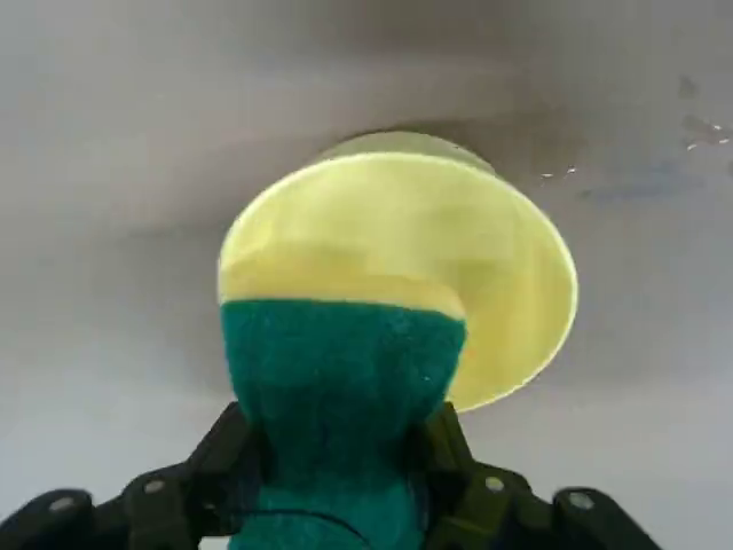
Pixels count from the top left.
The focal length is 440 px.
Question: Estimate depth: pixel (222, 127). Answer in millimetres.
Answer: Around 162 millimetres.

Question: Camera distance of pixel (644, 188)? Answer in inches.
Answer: Around 6.5 inches.

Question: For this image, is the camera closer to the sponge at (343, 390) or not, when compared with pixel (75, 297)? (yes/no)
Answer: Yes.

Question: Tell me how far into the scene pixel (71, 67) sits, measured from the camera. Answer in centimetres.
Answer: Around 15.1 centimetres.

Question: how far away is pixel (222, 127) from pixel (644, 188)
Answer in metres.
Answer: Around 0.158 metres.

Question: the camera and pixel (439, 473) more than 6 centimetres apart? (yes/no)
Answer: Yes.

